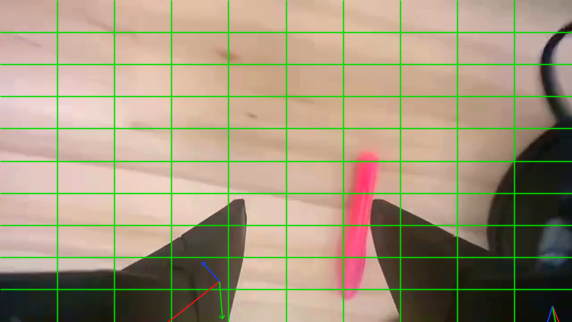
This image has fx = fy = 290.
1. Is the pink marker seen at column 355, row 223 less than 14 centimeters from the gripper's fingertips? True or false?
True.
